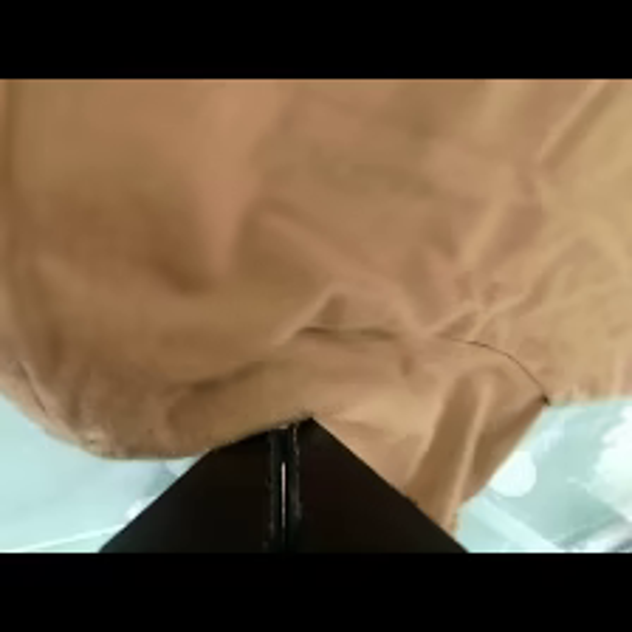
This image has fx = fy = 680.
Prompt: Please compare the point at 43,512 and the point at 608,478 and say which is nearer to the camera. Use a full sentence.
Response: The point at 43,512 and the point at 608,478 differ in depth, and the closer of them is the point at 43,512.

Prompt: How far is the point at 627,520 from me, looking through this camera? Report lengths in metres. Use a full sentence.
Response: From the viewpoint of this photo, the point at 627,520 is 0.543 m away.

Prompt: Depth to the point at 49,438, please. Report lengths in metres. Use a full sentence.
Response: Measured from the camera, the point at 49,438 is 0.167 m away.

Prompt: What depth would a depth sensor at the camera report for the point at 622,481? Report lengths in metres. Use a full sentence.
Response: In this image, the depth of the point at 622,481 is roughly 0.475 m.

Prompt: Is the distance from the camera to the point at 57,466 smaller than the distance from the camera to the point at 613,444?
Response: yes

